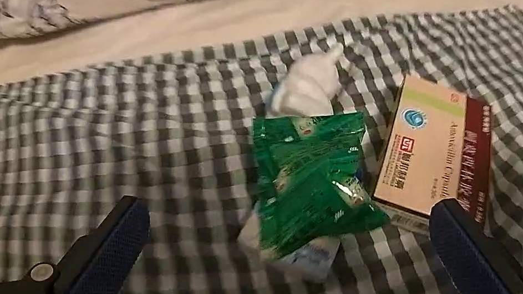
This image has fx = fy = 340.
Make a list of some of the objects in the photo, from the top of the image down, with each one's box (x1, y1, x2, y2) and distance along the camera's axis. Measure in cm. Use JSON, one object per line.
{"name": "white plastic bottle", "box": [267, 44, 343, 117], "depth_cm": 22.3}
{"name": "cardboard box", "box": [373, 75, 492, 234], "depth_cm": 20.1}
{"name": "green plastic packet", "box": [253, 113, 389, 258], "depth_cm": 16.7}

